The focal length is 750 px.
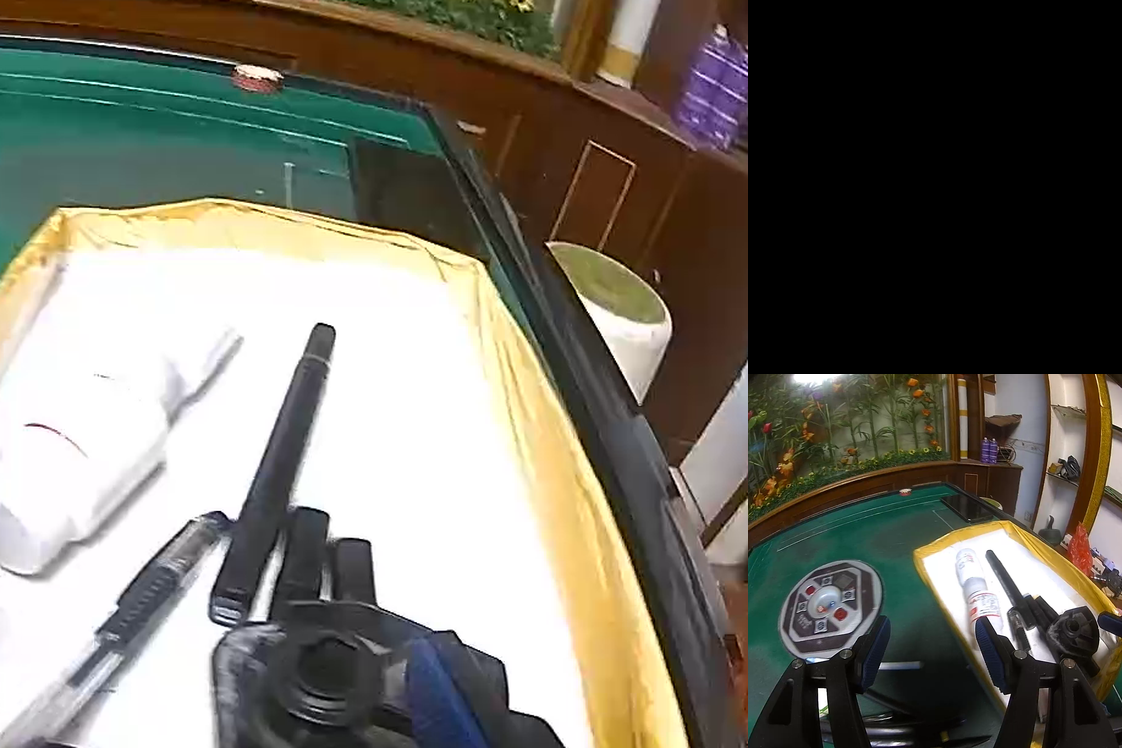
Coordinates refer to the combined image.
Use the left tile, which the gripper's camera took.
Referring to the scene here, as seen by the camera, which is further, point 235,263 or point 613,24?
point 613,24

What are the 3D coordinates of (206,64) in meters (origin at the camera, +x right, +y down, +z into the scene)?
(-0.137, -0.281, 0.626)

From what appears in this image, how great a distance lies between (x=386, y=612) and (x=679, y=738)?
7.9 centimetres

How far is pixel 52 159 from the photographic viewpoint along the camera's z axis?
408 millimetres

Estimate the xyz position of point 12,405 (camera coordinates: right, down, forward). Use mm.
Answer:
(-122, 9, 234)

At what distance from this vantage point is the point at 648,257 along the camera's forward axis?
1.38 metres

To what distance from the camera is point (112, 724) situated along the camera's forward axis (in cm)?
15.9

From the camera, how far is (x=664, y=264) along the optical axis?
4.572 ft

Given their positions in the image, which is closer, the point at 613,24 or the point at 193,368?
the point at 193,368

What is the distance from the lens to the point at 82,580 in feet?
0.63

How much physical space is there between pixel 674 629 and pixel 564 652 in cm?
6.6

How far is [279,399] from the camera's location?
276mm

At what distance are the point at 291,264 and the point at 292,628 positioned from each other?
18.7 centimetres

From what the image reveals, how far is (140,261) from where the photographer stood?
11.84 inches

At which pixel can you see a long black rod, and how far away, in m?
(279, 449), 0.242 m

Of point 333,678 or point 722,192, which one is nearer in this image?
point 333,678

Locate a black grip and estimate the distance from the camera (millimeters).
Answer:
(147,595), 182 millimeters

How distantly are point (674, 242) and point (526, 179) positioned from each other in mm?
315

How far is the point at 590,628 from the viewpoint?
0.20 m
